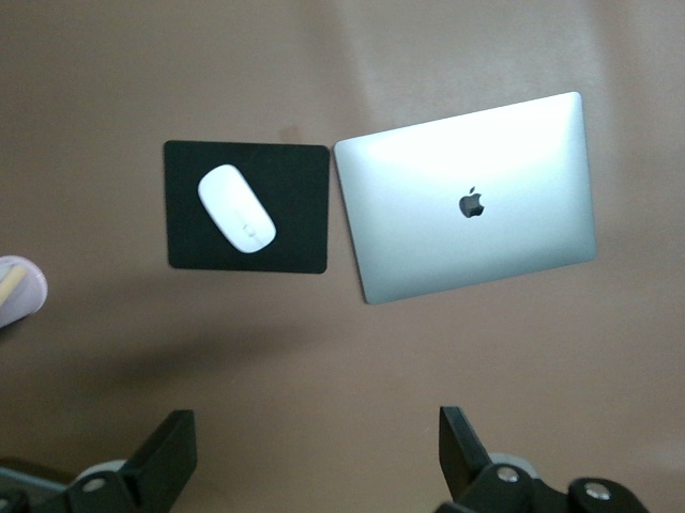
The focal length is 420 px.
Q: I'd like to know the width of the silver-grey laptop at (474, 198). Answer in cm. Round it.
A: 21 centimeters
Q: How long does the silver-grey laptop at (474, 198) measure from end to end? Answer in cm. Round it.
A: 30 centimeters
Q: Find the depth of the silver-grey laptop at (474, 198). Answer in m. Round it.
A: 0.52 meters
